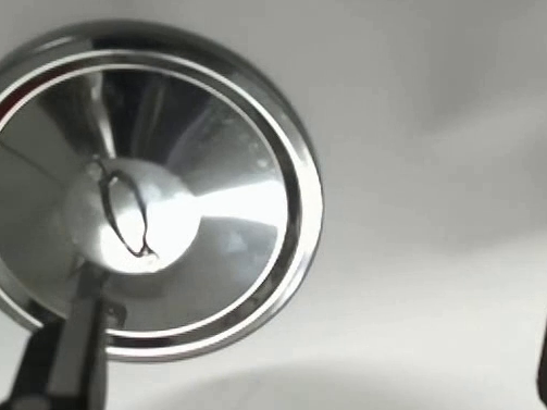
### please estimate depth for the spot at pixel (x=544, y=285)
[m] Roughly is fine. Reply in plain English.
It's 0.23 m away.

### If you measured straight from the spot at pixel (x=348, y=133) to the spot at pixel (x=240, y=70) with a ruler, what would you get? [m] Roughly is fine. Reply in plain English.
Just about 0.03 m.

### how far between the spot at pixel (x=544, y=285) and the spot at pixel (x=133, y=177)
[m] Roughly is fine. Reply in plain English.
Roughly 0.12 m in a straight line.

### How distant is the spot at pixel (x=179, y=224) from the spot at pixel (x=124, y=53)? [m] Roughly is fine. Reply in plain English.
About 0.05 m, straight-line.

### How far off is the spot at pixel (x=240, y=70) from whoever took this picture? [m] Roughly is fine. Reply in plain English.
It's about 0.19 m away.

### Estimate the distance from the camera to the spot at pixel (x=348, y=133). [m] Roughly is fine. Reply in plain English.
Looks like 0.20 m.

